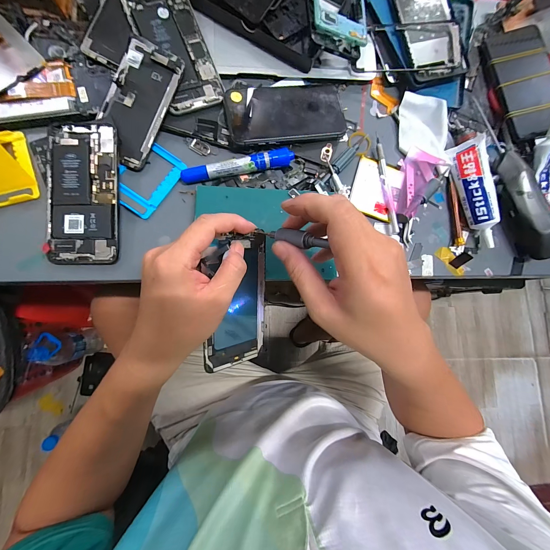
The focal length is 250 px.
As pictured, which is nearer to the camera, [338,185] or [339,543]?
[339,543]

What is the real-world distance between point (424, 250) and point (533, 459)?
1406mm

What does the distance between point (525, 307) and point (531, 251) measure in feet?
3.907

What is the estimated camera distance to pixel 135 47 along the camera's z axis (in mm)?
289

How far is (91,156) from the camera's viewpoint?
0.279 meters

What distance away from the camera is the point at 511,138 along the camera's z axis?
1.133 ft

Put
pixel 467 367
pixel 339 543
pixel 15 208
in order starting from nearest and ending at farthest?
pixel 339 543, pixel 15 208, pixel 467 367

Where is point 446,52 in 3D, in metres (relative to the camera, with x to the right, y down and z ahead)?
(0.228, -0.296, 0.333)

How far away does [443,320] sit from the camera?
43.67 inches

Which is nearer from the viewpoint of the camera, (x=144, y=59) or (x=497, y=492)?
(x=497, y=492)

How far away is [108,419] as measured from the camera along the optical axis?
22.5cm

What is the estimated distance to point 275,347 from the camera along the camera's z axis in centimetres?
101.1

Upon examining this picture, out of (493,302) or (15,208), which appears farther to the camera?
(493,302)

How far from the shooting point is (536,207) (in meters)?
0.315

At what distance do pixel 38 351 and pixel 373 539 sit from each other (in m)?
0.807

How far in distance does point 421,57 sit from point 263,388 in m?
0.555

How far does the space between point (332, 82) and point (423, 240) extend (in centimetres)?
24.4

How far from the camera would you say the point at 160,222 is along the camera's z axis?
0.300 metres

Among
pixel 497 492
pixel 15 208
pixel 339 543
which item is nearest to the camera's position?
pixel 339 543

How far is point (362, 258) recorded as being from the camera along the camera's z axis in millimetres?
169

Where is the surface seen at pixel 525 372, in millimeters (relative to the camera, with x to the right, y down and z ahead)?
(1097, 428, 1098)

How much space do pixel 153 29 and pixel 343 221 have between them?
1.128 feet

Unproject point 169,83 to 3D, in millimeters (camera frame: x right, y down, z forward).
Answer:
(-122, -223, 291)
